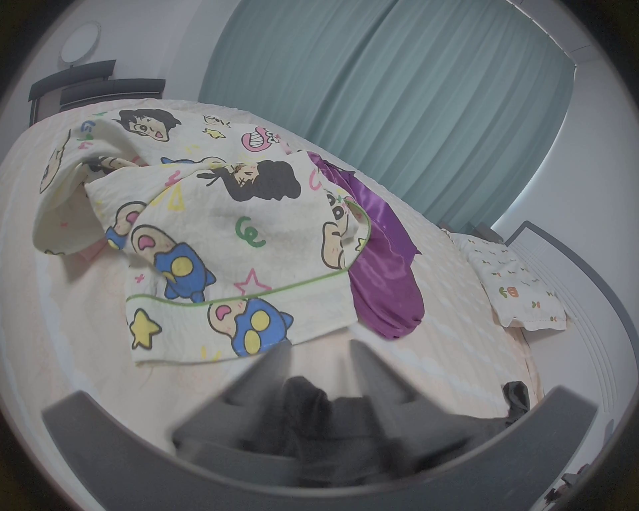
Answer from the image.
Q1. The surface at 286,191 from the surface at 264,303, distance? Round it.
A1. Best guess: 8 cm.

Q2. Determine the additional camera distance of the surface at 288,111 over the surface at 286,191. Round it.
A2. The surface at 288,111 is farther by 103 cm.

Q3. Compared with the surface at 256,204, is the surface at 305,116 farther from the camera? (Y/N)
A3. Y.

